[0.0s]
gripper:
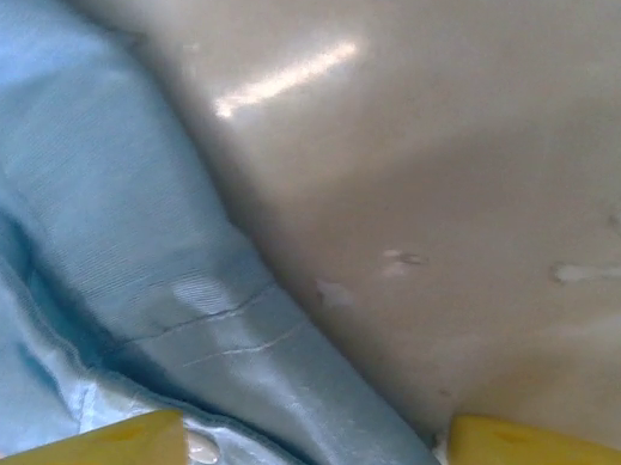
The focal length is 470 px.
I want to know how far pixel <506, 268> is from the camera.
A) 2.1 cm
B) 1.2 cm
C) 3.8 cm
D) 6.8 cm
D

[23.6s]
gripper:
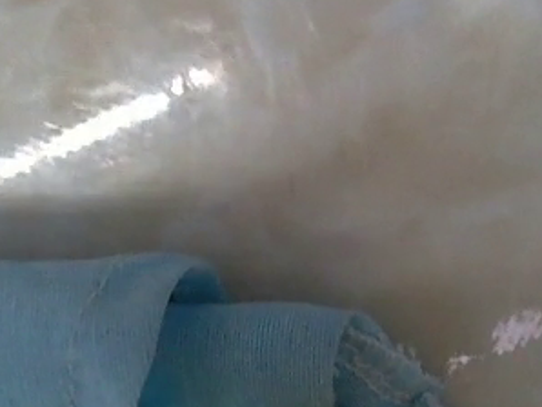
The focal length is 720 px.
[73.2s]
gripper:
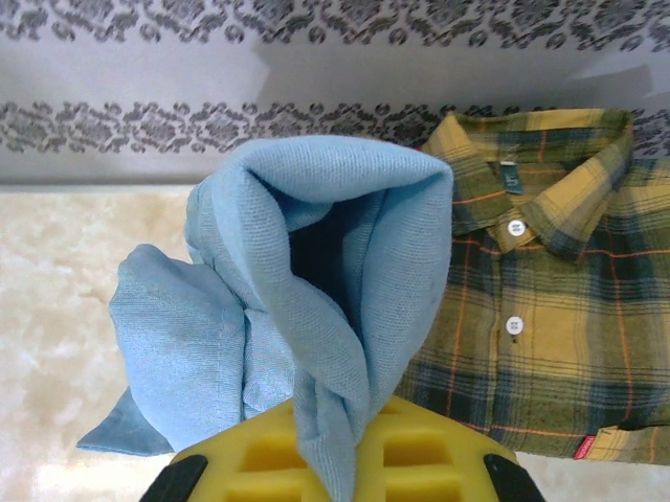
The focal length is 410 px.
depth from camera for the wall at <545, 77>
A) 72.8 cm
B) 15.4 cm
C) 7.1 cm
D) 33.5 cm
D

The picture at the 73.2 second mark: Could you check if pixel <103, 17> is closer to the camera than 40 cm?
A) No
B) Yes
B

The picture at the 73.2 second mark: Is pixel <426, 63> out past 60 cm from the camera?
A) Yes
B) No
B

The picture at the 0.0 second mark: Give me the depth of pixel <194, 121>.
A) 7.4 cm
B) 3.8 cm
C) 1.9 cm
A

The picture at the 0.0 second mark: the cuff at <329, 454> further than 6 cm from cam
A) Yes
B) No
A

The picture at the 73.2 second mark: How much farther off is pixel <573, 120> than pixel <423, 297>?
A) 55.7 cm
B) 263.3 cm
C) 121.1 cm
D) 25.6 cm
D

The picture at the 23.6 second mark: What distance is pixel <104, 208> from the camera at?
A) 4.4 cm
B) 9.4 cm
B

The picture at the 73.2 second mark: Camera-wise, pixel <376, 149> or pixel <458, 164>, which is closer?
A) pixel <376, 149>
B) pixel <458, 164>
A

